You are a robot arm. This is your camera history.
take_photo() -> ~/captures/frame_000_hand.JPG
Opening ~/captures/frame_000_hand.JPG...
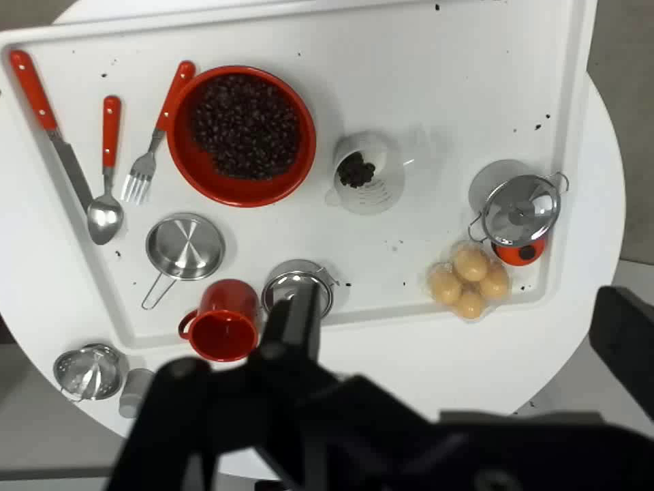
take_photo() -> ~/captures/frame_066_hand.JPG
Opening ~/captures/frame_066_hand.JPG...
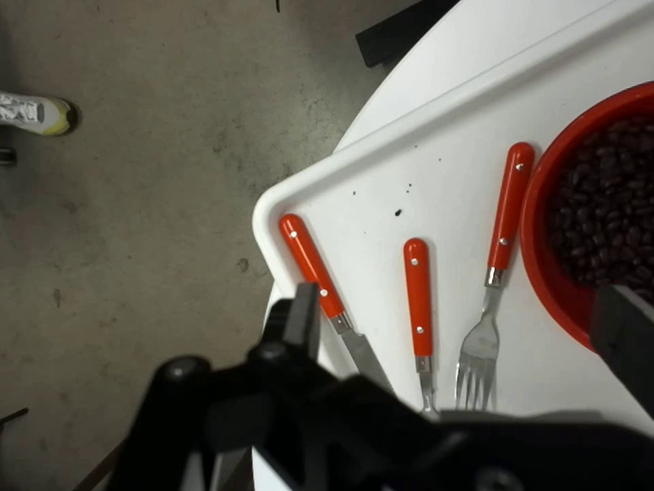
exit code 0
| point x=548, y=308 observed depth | 0.284 m |
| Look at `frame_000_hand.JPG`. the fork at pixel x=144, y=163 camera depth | 0.624 m |
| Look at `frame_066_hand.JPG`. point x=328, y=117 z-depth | 1.150 m |
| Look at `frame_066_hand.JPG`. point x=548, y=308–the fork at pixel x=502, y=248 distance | 0.060 m |
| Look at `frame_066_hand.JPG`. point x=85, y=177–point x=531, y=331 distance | 1.355 m |
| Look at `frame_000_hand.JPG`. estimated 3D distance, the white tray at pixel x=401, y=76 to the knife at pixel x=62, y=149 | 0.409 m |
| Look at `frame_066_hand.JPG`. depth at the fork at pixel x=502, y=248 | 0.332 m |
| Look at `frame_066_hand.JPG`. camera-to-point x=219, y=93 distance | 1.234 m |
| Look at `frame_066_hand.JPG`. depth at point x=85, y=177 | 1.409 m |
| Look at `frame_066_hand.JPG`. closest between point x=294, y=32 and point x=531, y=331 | point x=531, y=331 |
